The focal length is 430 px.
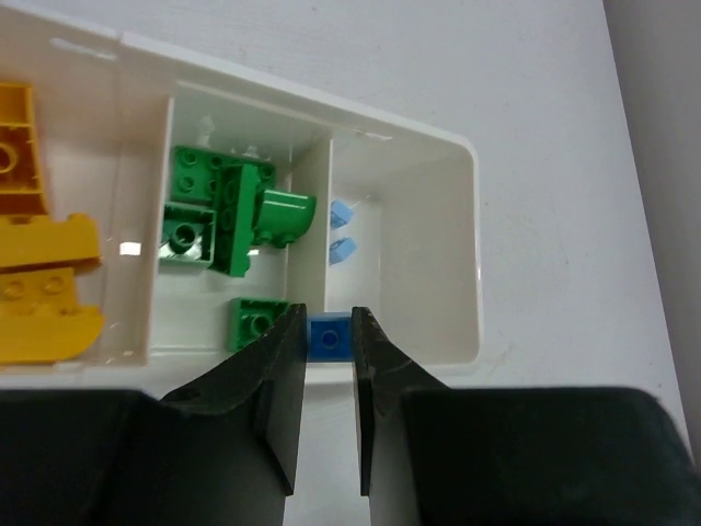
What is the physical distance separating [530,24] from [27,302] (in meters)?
0.531

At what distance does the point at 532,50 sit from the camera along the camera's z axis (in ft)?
1.535

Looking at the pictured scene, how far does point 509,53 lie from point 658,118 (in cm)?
25.5

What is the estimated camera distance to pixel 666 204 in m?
0.549

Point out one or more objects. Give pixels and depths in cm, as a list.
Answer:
- white tray (473, 230): 25.8 cm
- green bricks (223, 215): 25.1 cm
- small blue brick (329, 339): 15.1 cm

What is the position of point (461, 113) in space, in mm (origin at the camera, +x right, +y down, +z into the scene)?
(102, -146, 400)

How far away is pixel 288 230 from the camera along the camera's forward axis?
256 mm

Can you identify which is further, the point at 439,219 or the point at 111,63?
the point at 439,219

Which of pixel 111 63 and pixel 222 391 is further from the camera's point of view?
pixel 111 63

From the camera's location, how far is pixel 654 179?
554 millimetres

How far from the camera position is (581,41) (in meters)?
0.520

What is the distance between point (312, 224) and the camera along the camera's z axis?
255 millimetres

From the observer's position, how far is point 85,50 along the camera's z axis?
0.587ft

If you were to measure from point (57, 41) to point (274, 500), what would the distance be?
0.648 ft

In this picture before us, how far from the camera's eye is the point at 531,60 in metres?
0.464

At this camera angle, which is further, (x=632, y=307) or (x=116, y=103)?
(x=632, y=307)

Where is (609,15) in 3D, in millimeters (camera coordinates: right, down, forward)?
(344, -339, 568)

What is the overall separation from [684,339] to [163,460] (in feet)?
2.210
